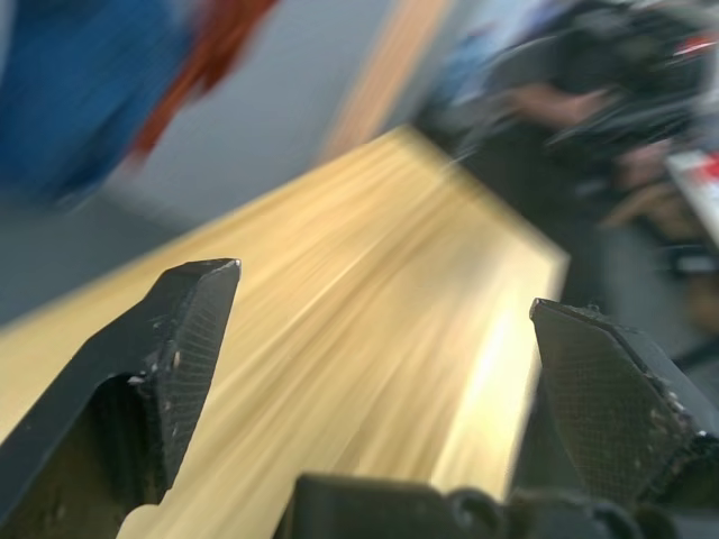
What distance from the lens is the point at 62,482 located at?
0.054 metres

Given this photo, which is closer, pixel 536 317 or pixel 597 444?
pixel 597 444

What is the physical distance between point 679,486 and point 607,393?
0.66 inches

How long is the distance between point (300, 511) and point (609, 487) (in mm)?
56

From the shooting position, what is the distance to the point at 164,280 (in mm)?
78

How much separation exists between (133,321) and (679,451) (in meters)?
0.082

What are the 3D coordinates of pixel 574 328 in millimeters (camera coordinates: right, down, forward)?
(44, 12, 89)

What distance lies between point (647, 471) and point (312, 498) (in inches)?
2.03

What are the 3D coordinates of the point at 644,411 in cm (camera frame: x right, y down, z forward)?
(4.4, 2.2, 6.7)

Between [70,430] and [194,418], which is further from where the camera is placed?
[194,418]

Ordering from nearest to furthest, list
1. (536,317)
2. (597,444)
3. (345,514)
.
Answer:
(345,514)
(597,444)
(536,317)

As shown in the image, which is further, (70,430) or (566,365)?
(566,365)

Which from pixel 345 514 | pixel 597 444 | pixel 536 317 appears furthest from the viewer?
pixel 536 317

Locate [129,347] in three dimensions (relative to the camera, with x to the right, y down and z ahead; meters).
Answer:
(-0.032, 0.011, 0.063)

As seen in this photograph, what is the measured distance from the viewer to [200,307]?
77 millimetres

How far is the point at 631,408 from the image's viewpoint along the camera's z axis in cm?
6.9

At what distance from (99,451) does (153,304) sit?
2.3 cm

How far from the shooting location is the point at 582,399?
0.269 feet

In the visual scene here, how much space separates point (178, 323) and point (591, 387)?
0.072 meters

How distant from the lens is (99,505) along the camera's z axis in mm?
60

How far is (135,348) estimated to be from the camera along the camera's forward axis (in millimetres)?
63

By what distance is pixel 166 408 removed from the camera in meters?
0.064

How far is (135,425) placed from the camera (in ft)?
0.204
